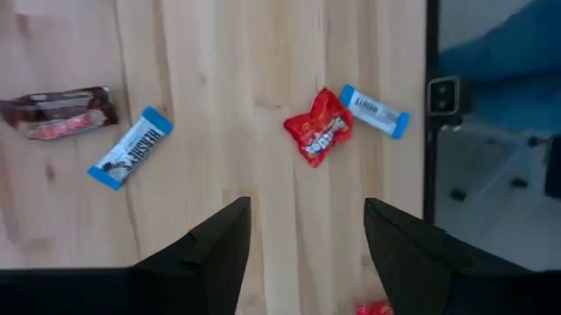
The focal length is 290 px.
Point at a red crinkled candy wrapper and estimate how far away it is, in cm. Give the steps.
Pixel: (320, 128)
Edge pixels: (298, 146), (344, 106)
Size in the image = √((344 − 298)² + (146 − 106)²) = 61 px
Real size ≈ 7.1 cm
Distance from the camera = focal length × real size / size in the image = 290 × 7.1 / 61 = 33.8 cm
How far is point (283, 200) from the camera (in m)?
0.354
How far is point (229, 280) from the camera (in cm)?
7.7
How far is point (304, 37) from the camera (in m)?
0.331
